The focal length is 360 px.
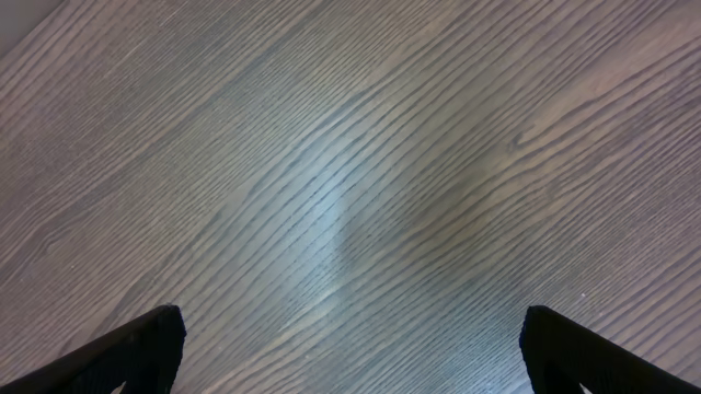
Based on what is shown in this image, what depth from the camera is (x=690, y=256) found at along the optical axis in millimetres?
297

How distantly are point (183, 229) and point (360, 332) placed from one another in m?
0.189

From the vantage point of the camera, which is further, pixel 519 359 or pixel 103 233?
pixel 103 233

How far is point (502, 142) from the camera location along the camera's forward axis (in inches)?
12.14

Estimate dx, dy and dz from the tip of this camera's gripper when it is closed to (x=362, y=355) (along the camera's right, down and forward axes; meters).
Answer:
(0.013, 0.108, 0.223)

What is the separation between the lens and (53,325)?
1.116 feet

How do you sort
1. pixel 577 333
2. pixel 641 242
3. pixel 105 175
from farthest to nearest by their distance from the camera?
pixel 105 175 > pixel 641 242 > pixel 577 333

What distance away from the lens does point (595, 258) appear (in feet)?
0.993

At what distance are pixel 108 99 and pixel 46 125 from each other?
2.70 inches

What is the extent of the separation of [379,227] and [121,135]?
259mm

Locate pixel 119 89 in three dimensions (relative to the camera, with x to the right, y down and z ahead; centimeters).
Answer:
(-21.6, -10.1, 33.5)

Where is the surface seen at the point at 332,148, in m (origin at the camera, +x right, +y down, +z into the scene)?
(-0.013, -0.042, 0.320)

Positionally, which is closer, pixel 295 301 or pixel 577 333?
pixel 577 333

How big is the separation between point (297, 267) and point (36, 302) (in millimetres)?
260

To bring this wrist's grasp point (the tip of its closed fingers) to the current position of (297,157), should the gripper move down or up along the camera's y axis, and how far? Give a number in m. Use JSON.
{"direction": "up", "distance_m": 0.070}

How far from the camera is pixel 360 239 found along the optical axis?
0.318 meters

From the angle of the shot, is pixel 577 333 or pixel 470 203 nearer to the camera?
pixel 577 333

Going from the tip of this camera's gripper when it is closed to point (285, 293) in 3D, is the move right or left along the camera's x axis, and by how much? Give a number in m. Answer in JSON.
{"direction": "left", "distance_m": 0.056}

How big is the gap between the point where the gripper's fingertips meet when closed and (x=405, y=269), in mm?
228

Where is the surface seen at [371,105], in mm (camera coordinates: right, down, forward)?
(22, -80, 317)

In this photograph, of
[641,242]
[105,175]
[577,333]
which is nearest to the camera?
[577,333]

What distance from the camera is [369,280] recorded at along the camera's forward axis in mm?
317

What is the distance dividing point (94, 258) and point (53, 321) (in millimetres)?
75

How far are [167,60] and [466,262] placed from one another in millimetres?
331

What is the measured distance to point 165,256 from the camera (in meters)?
0.332

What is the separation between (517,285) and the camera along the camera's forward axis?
307 mm

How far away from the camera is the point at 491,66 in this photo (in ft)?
1.014
